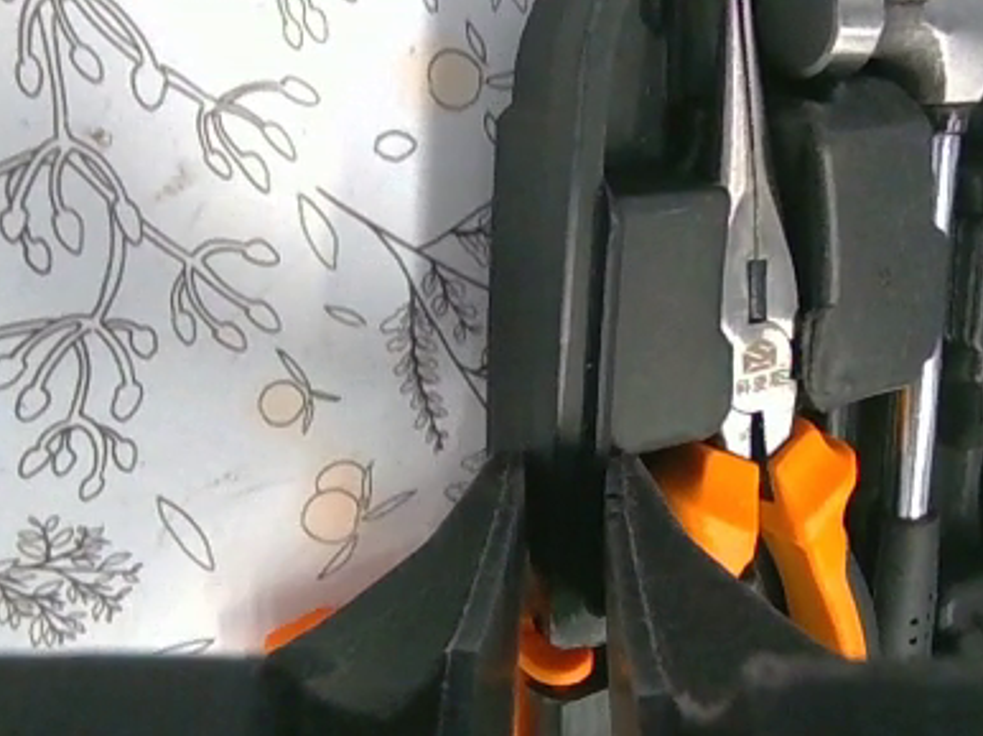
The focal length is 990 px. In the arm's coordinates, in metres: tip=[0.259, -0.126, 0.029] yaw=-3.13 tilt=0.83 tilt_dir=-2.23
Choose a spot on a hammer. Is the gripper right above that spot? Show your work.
Hammer: at (940, 19)
Where the gripper would land: (494, 438)
Offset right in the picture ≈ 0.067 m
Offset up in the picture ≈ 0.067 m
Picture right, in the arm's axes = (cos(yaw), sin(yaw)) = (cos(-3.13), sin(-3.13)) = (-1.000, -0.012)
Picture up, in the arm's axes = (-sin(yaw), cos(yaw)) = (0.012, -1.000)
Move = offset right × picture right + offset up × picture up = 0.067 × (-1.000, -0.012) + 0.067 × (0.012, -1.000) = (-0.066, -0.068) m
Target = tip + move = (0.259, -0.126) + (-0.066, -0.068) = (0.193, -0.194) m
Length of the move = √((-0.066)² + (-0.068)²) = 0.095 m
Lined up (within 0.02 m)? 0.095 ≥ 0.02, so no
